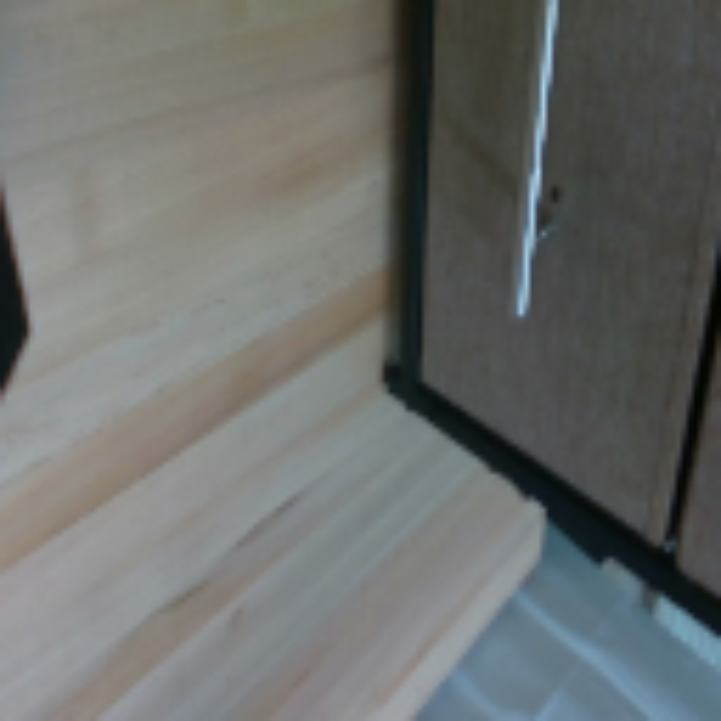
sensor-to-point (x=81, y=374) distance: 380 mm.
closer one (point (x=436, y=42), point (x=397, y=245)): Point (x=436, y=42).
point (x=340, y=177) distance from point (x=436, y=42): 92 mm.
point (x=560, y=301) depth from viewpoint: 447 mm.
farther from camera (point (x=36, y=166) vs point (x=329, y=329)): Point (x=329, y=329).
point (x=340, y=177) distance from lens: 483 mm.
